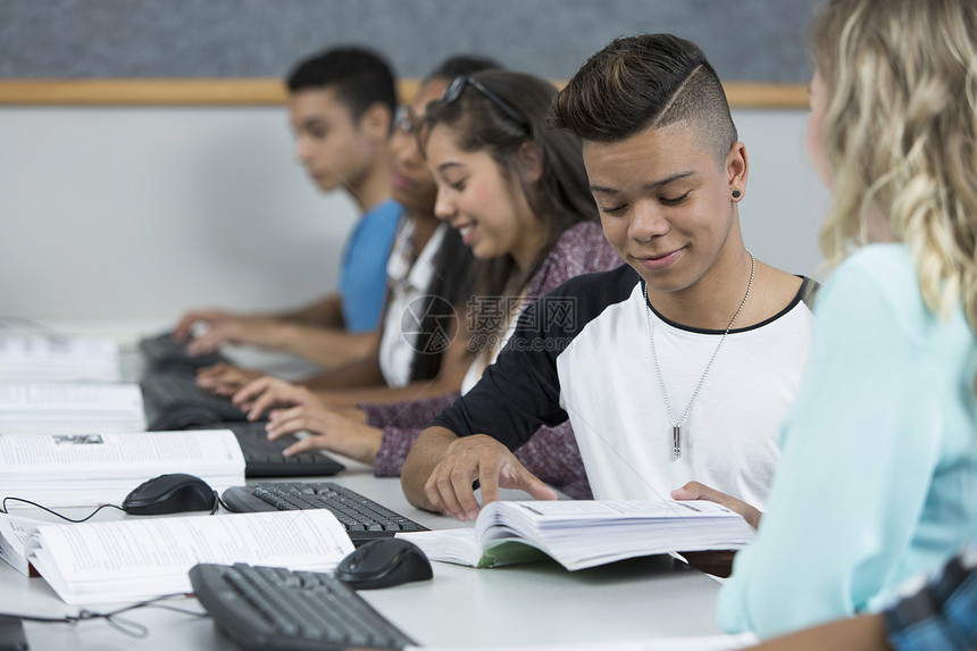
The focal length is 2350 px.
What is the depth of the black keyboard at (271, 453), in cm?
333.6
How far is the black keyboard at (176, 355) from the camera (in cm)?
460.4
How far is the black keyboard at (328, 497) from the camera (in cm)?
303.5
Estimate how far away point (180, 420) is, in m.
3.65
